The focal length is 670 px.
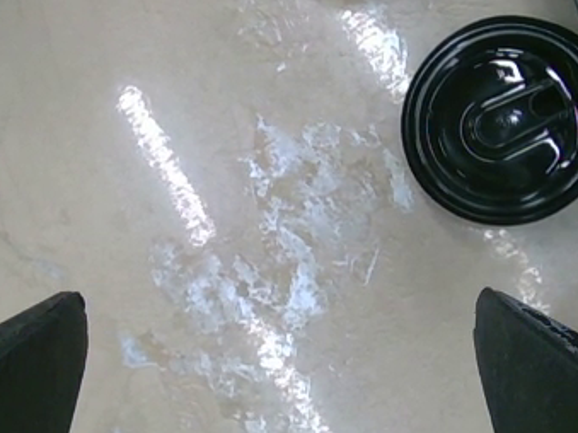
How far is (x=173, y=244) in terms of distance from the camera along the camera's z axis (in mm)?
364

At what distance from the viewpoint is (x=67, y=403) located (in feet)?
0.442

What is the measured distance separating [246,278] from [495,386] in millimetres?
229

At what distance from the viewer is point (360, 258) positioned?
340 mm

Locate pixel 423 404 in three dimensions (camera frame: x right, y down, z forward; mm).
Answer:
(66, 93, 329)

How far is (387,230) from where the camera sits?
13.27 inches

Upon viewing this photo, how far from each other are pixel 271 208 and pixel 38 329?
0.778 ft

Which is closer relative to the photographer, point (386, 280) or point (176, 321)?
point (386, 280)

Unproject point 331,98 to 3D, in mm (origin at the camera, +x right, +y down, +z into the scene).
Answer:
(22, -61, 347)

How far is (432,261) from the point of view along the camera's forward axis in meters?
0.331

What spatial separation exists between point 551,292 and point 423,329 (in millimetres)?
63

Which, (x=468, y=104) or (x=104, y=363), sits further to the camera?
(x=104, y=363)

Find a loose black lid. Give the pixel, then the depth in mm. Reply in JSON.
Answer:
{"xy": [510, 120], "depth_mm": 304}

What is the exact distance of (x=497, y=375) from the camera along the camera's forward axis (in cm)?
13.2

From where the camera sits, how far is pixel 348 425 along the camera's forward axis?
0.337 meters

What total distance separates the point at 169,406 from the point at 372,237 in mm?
142

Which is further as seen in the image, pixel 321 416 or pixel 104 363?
pixel 104 363

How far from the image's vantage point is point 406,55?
33.9cm
